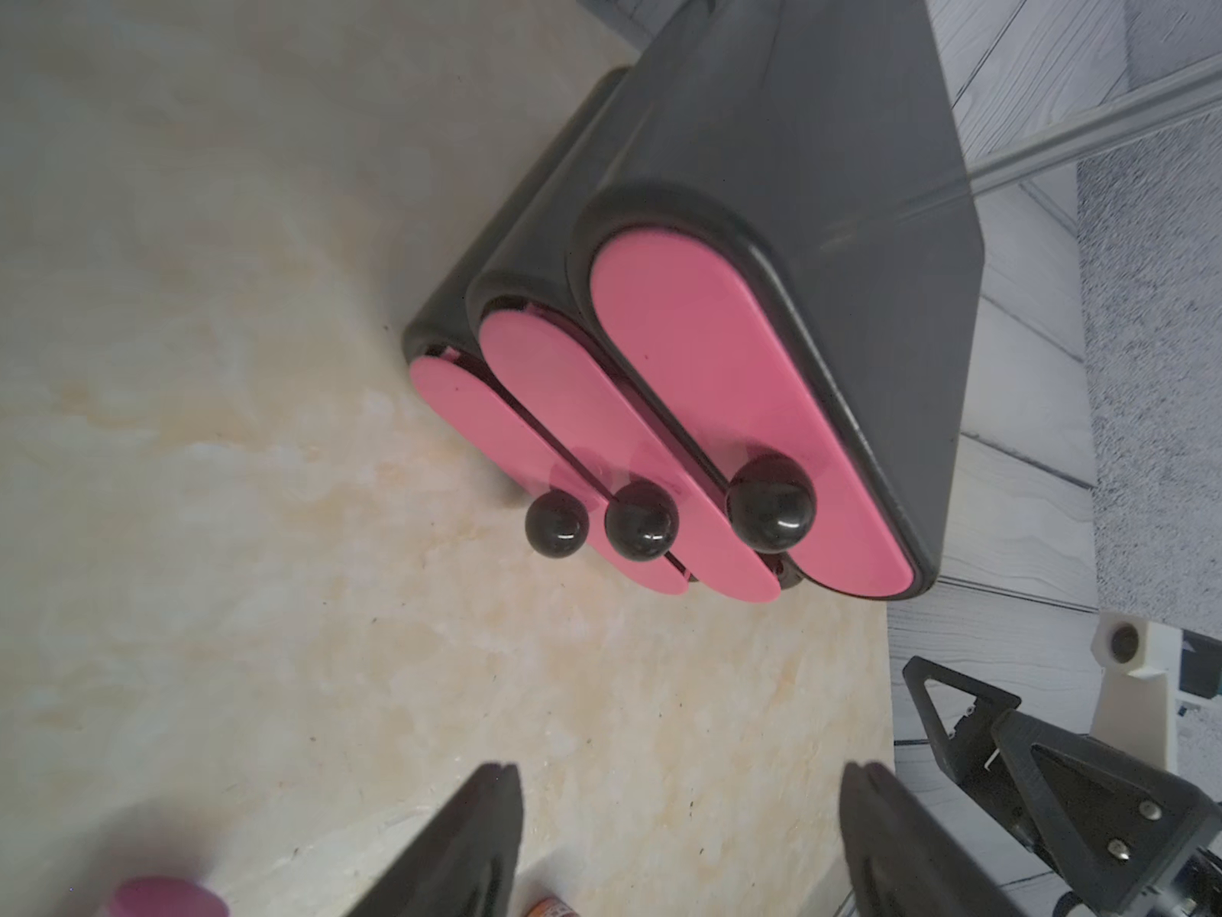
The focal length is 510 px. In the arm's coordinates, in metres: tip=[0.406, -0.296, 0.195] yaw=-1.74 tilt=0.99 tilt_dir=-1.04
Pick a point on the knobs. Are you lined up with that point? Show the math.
Knobs: pixel (769, 506)
Going straight down, the gripper lands at: (338, 642)
Gap right in the picture ≈ 0.074 m
Gap up in the picture ≈ 0.049 m
Picture right, in the arm's axes = (cos(yaw), sin(yaw)) = (cos(-1.74), sin(-1.74)) = (-0.168, -0.986)
Picture up, in the arm's axes = (-sin(yaw), cos(yaw)) = (0.986, -0.168)
Move = gap right × picture right + gap up × picture up = 0.074 × (-0.168, -0.986) + 0.049 × (0.986, -0.168) = (0.036, -0.081) m
New position = tip + move = (0.406, -0.296) + (0.036, -0.081) = (0.442, -0.377) m
Length of the move = √(0.036² + (-0.081)²) = 0.089 m
Lined up (within 0.02 m)? 0.089 ≥ 0.02, so no
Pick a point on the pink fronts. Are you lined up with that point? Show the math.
Pink fronts: pixel (708, 380)
Going straight down, the gripper lands at: (338, 642)
Gap right in the picture ≈ 0.048 m
Gap up in the picture ≈ 0.083 m
Picture right, in the arm's axes = (cos(yaw), sin(yaw)) = (cos(-1.74), sin(-1.74)) = (-0.168, -0.986)
Picture up, in the arm's axes = (-sin(yaw), cos(yaw)) = (0.986, -0.168)
Move = gap right × picture right + gap up × picture up = 0.048 × (-0.168, -0.986) + 0.083 × (0.986, -0.168) = (0.074, -0.061) m
New position = tip + move = (0.406, -0.296) + (0.074, -0.061) = (0.480, -0.357) m
Length of the move = √(0.074² + (-0.061)²) = 0.096 m
Lined up (within 0.02 m)? 0.096 ≥ 0.02, so no
